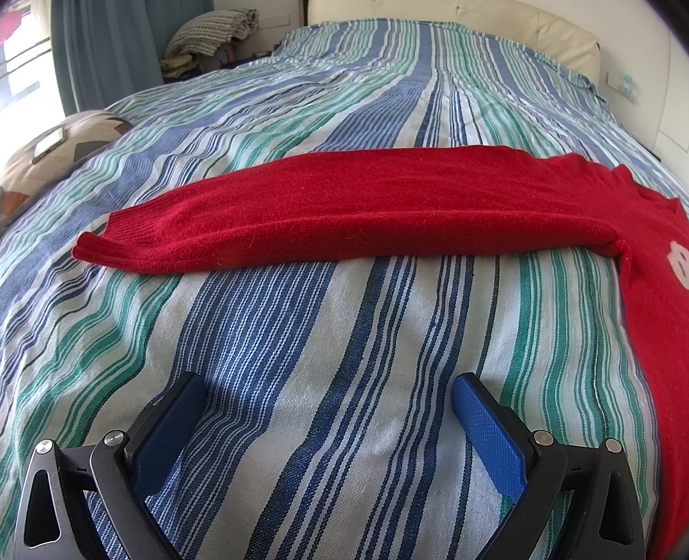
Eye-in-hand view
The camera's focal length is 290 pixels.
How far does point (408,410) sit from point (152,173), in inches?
Around 10.4 in.
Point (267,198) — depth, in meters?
Around 0.148 m.
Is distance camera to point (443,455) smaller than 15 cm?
Yes.
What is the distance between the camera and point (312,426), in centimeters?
Around 8.0 cm.
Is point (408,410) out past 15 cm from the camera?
No.
